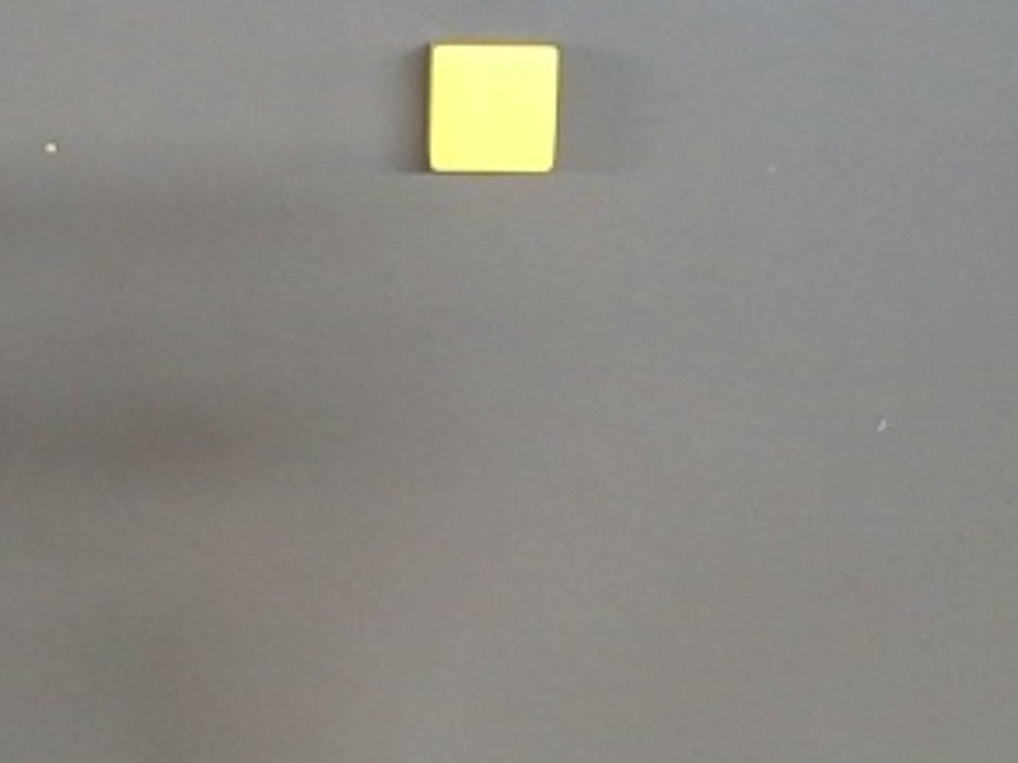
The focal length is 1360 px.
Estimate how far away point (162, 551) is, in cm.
64.4
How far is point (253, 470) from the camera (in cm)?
63.1
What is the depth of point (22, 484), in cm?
63.9
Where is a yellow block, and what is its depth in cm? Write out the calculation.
Pixel: (495, 96)
Endpoints: (495, 43), (495, 169)
Size in pixels = 169 - 43 = 126 px
Actual size ~ 5.0 cm
Distance from the camera = focal length * actual size / size in pixels = 1360 * 5.0 / 126 = 54.0 cm
